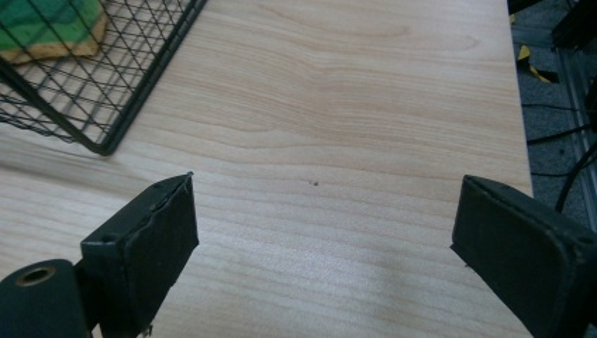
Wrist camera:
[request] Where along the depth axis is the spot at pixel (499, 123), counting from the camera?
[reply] around 15.8 cm
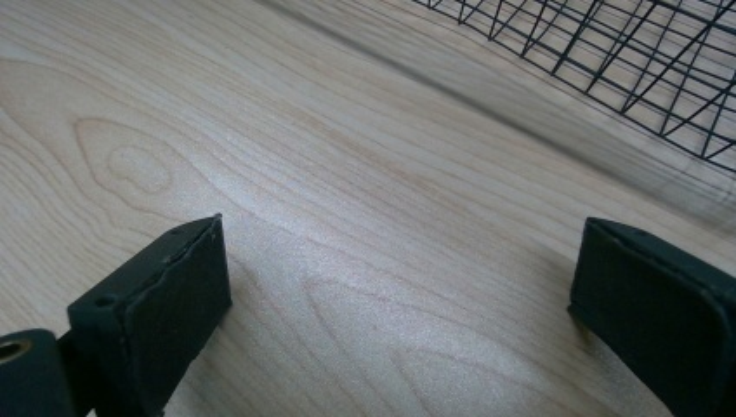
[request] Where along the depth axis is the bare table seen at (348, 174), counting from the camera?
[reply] around 11.5 cm
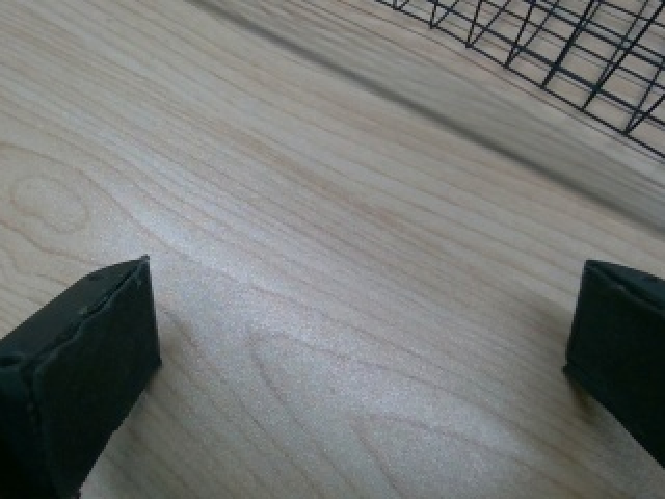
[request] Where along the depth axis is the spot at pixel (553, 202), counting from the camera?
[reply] around 11.6 cm
